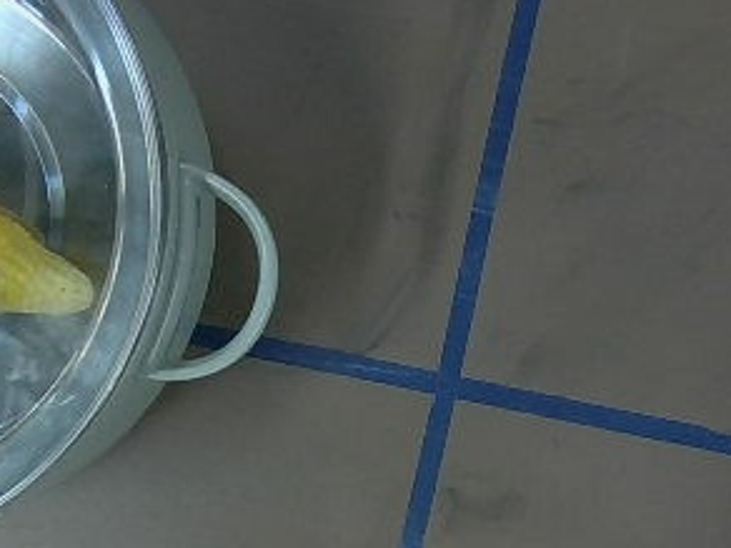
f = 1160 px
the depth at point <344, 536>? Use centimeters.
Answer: 50.5 cm
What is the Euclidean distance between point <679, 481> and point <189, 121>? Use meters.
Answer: 0.267 m
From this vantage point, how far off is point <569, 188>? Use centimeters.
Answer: 50.9 cm
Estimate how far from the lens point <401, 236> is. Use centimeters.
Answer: 50.7 cm
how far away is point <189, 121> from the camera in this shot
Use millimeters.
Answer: 410 mm
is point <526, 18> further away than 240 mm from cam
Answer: yes
